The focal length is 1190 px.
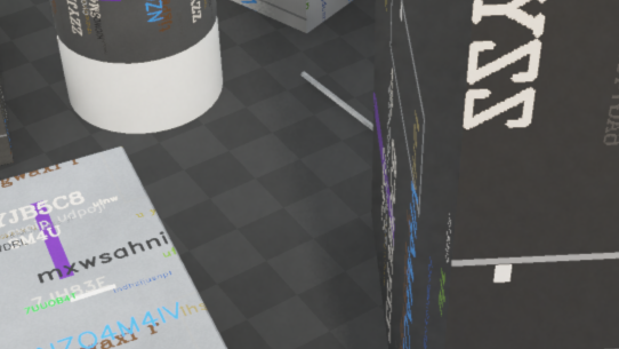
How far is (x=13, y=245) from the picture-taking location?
1.402 ft

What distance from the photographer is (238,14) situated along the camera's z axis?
64.0 cm

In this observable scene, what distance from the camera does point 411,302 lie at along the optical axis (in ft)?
1.195

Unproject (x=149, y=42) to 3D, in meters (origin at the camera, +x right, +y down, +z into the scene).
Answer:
(-0.071, -0.058, 0.533)

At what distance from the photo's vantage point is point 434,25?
0.931 feet

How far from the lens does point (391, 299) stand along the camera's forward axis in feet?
1.435

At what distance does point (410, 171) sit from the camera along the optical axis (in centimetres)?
35.1

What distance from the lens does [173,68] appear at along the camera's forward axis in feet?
1.794

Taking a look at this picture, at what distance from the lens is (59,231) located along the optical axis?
0.432 metres

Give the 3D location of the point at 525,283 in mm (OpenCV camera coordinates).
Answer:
(51, 25, 277)

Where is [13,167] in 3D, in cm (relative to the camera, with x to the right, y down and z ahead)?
(-13.6, -0.3, 54.8)

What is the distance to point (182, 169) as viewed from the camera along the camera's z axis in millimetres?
544
